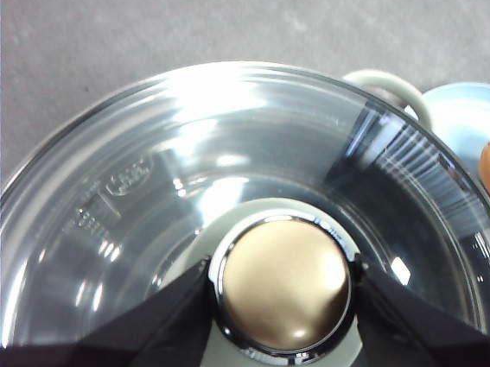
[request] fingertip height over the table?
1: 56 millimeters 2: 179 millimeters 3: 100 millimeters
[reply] 2
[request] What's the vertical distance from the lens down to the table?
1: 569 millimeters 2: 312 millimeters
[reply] 2
